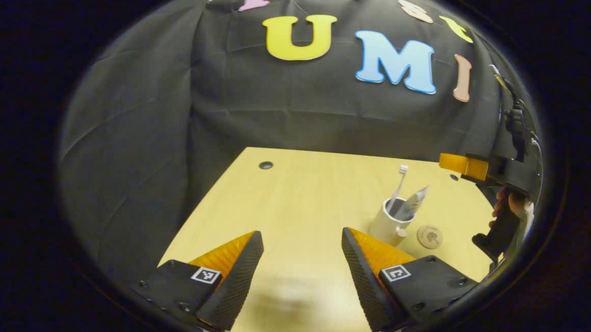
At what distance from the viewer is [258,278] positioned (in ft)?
0.795

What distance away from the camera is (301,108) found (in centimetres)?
70.3

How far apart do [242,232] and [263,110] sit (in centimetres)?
62.2

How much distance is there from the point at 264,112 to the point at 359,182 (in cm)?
56.2

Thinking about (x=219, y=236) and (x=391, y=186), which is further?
(x=391, y=186)

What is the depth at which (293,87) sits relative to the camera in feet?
2.149

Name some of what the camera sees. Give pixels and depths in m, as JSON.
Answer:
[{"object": "toothbrush", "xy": [395, 195], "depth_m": 0.320}, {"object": "white cup", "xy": [390, 221], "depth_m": 0.274}, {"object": "pale wooden desk", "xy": [301, 202], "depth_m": 0.447}, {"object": "toothpaste tube", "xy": [413, 203], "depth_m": 0.252}, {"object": "small round coaster", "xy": [429, 235], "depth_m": 0.294}]

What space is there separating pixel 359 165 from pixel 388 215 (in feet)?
1.267

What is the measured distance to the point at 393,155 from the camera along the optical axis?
2.409ft

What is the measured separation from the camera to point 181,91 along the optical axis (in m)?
0.648

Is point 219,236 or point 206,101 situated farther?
point 206,101

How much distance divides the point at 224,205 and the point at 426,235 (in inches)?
23.31

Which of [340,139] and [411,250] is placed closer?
[411,250]

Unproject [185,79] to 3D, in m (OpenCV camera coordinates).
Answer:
(-0.639, -0.557, 0.641)

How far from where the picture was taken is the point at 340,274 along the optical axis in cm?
24.7

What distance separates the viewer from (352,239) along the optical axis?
118 millimetres

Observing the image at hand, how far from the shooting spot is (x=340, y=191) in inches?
19.17

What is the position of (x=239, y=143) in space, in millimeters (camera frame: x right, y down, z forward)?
(-311, -141, 852)
